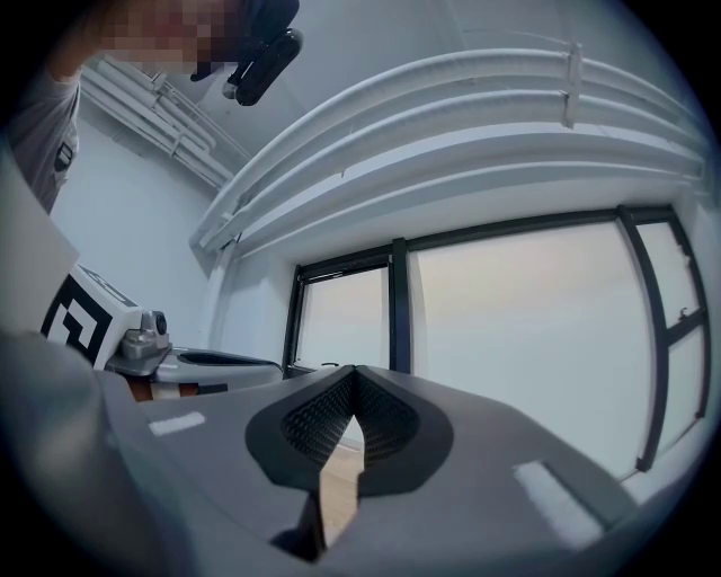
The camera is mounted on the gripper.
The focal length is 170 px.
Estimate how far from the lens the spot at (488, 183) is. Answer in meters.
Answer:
0.610 m
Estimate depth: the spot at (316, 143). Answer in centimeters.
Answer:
143.4 cm
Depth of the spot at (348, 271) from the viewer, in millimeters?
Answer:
1182 mm
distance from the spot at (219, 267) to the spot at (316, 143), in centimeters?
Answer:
156.3 cm
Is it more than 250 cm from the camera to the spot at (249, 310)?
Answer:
no
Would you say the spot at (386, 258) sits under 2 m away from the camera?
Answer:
yes
